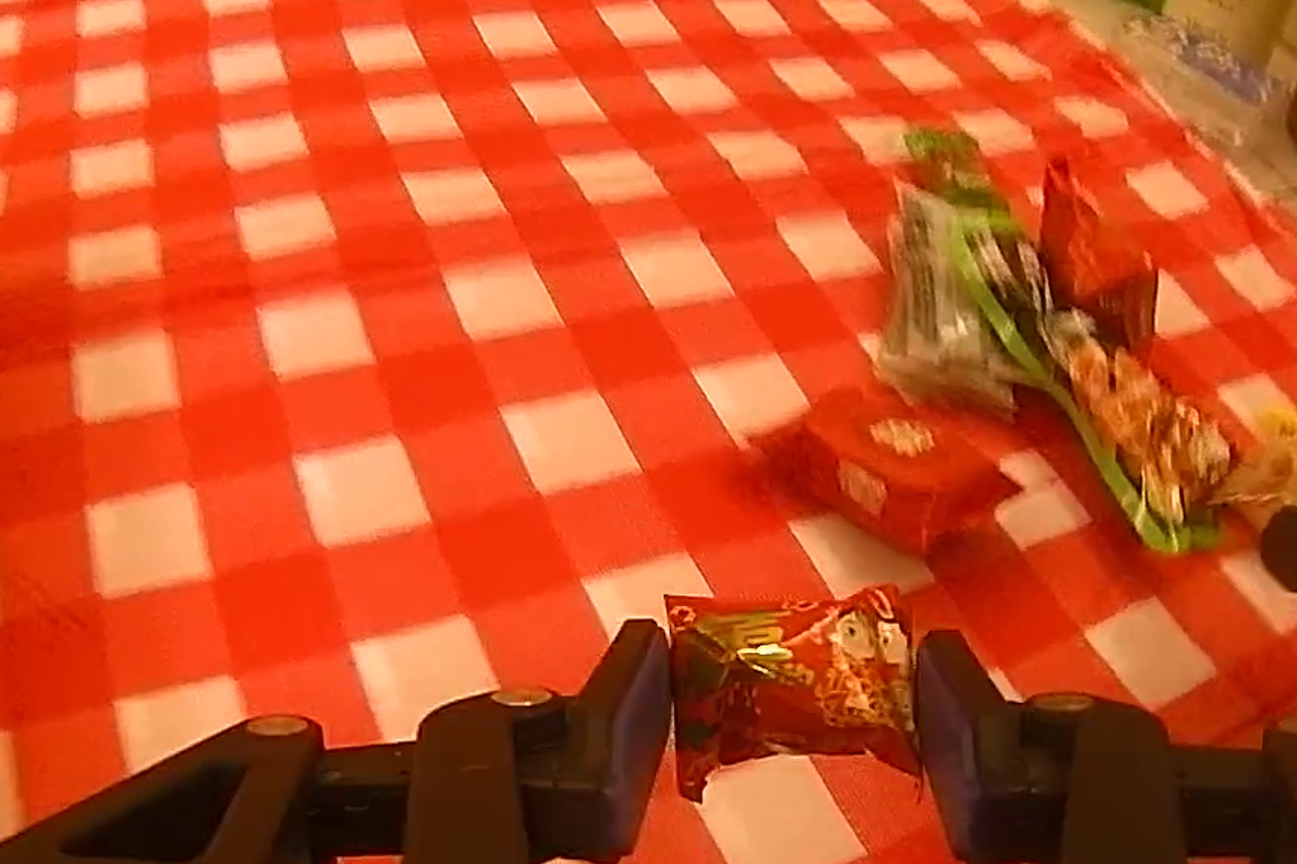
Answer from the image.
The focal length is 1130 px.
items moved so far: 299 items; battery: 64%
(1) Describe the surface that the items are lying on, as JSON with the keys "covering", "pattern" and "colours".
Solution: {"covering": "cloth", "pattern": "checked", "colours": ["red", "white"]}
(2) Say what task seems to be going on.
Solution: Picking up or moving packaged items
(3) The red square packet seen at (896, 463) length (inches)? No need to be exact.
Solution: 2 inches
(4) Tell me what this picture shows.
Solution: A dark two-fingered gripper holds a small red packet above a red and white checked cloth, with several other packaged items lying blurred to the right.
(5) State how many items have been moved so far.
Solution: 299 items
